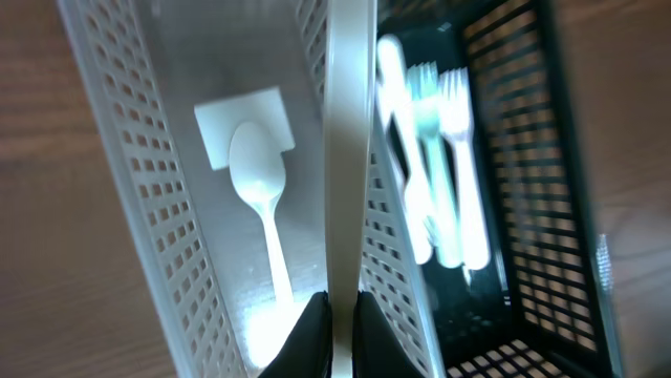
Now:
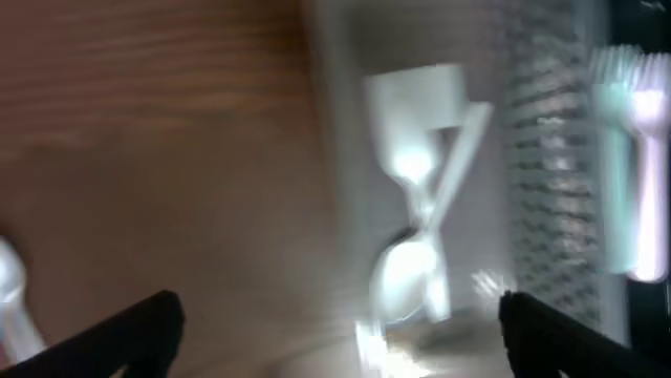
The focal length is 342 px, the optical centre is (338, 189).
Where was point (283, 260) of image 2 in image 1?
[127, 312]
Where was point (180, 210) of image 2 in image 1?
out of view
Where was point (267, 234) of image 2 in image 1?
[103, 287]
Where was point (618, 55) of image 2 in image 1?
[424, 71]
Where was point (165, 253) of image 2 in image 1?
out of view
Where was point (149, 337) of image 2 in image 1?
on the gripper
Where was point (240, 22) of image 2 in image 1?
[32, 54]
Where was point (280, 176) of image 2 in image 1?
[109, 221]
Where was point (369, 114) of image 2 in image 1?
[202, 145]
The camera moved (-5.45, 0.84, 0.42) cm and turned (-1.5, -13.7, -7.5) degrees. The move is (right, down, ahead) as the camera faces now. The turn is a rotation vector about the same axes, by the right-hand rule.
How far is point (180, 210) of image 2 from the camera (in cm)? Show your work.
Same point in image 1: out of view, so can't triangulate
Depth by eye ≈ 25.8 cm
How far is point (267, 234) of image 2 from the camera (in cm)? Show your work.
Same point in image 1: (103, 287)
Lens distortion: small
With the camera's turn undone = (103, 287) rotated by (1.5, 13.7, 7.5) degrees = (200, 244)
Disparity in x = 200 − 267 = -67 px
Pixels from centre = 200 − 338 = -138 px
Depth = (focal length × move right − pixels from centre × move ahead) / disparity = (342 × (-5.45) − (-138) × 0.42) / (-67) = (-1863.9 − (-57.96)) / (-67) = -1805.94 / (-67) = 27.0 cm
